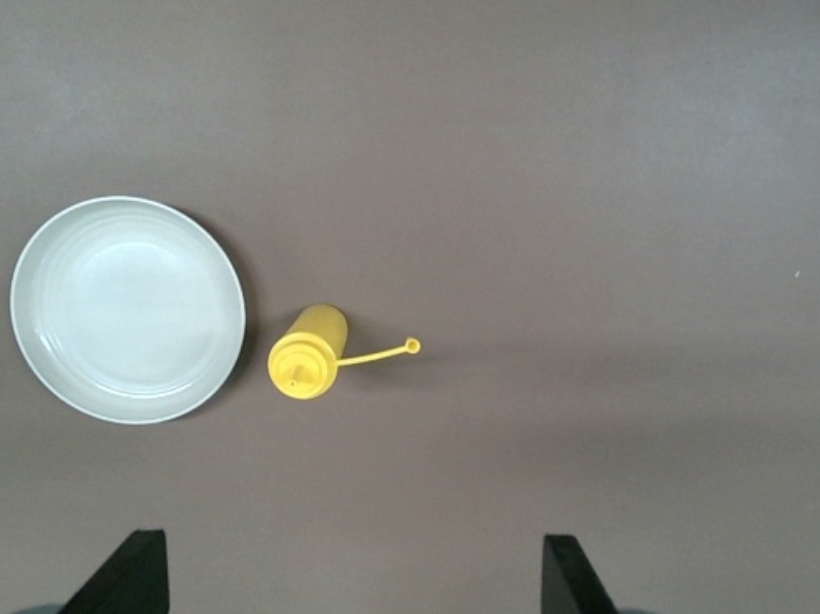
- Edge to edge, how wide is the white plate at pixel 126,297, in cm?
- Something like 19.8 cm.
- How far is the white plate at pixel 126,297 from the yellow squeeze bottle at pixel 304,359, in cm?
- Somewhere around 22.7 cm.
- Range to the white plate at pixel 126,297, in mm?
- The depth is 565 mm.
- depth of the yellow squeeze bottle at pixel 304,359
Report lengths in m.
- Its depth is about 0.431 m.
